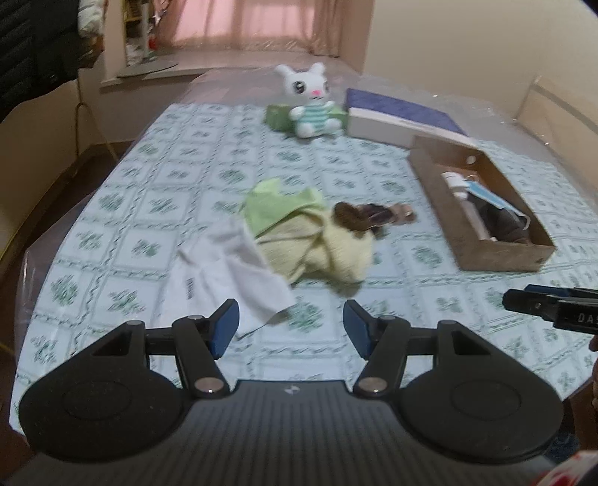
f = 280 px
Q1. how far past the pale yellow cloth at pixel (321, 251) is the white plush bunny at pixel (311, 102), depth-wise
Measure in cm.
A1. 24.4 cm behind.

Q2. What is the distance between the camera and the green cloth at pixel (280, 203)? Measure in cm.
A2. Estimated at 32.0 cm.

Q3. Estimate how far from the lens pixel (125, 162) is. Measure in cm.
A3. Close to 47.0 cm.

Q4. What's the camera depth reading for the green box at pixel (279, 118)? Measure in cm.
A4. I'd estimate 61.6 cm.

